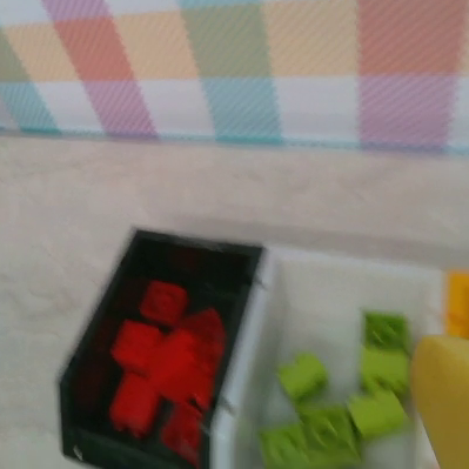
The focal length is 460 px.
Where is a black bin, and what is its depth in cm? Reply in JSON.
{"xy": [213, 269], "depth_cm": 39.7}
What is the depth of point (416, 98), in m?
0.456
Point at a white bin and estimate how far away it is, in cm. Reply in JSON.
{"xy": [309, 299], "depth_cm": 37.5}
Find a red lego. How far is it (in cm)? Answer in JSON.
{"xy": [166, 301], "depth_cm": 41.6}
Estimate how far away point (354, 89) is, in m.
0.475
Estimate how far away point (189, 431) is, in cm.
33.4
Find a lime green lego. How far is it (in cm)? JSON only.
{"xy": [377, 413], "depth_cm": 29.9}
